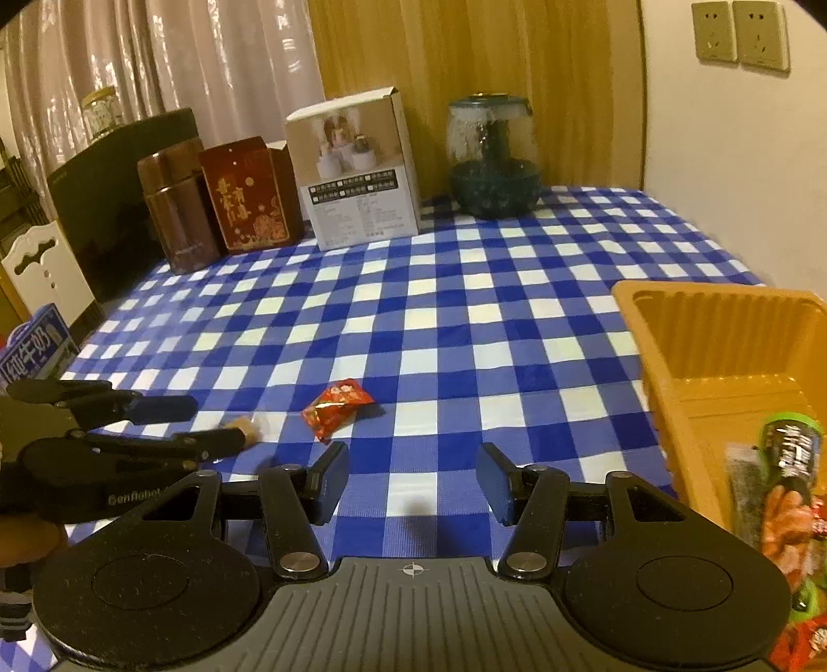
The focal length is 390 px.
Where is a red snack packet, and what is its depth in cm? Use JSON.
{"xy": [336, 406], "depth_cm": 24.4}
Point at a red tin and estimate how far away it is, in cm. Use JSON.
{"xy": [248, 197], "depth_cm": 46.1}
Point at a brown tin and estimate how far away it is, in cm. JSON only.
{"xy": [179, 217], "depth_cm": 45.7}
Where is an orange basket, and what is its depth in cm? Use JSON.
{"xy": [698, 305], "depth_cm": 20.2}
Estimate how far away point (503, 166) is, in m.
0.425
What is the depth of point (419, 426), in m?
0.240
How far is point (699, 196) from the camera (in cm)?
39.0
